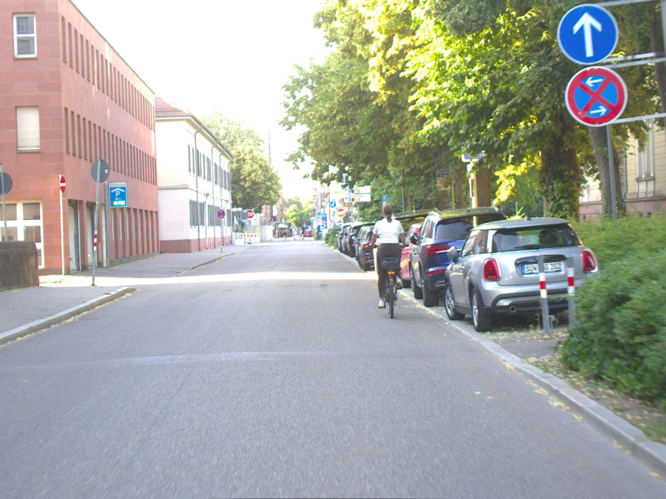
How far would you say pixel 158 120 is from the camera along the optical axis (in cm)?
7616

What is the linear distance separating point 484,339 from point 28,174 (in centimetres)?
3038

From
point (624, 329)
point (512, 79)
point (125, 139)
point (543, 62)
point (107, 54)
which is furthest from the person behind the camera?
point (125, 139)

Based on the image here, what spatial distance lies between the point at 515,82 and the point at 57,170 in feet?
68.1

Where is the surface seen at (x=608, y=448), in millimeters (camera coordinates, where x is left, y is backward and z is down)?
(-1880, -9754, 1347)

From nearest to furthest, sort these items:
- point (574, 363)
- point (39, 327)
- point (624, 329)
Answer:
point (624, 329) < point (574, 363) < point (39, 327)

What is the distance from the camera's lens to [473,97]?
34710 mm

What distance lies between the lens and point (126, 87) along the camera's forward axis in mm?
61561

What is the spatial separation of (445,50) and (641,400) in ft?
100

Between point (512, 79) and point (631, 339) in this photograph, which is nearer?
point (631, 339)

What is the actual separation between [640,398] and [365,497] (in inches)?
155

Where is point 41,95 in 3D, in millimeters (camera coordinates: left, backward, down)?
(9435, -46059, -4954)

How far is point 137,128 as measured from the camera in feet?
214

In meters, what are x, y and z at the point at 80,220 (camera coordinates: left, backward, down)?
(8.23, -46.36, -0.95)

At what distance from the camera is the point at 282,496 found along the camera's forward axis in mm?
8012

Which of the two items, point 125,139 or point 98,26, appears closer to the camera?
point 98,26

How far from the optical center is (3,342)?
1977cm

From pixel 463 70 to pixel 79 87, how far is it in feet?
51.9

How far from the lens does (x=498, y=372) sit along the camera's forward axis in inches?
564

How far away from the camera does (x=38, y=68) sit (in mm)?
46036

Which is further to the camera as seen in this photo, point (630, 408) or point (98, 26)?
point (98, 26)

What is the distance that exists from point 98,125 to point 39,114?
5.84 meters

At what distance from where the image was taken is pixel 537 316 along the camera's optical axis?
18376 mm
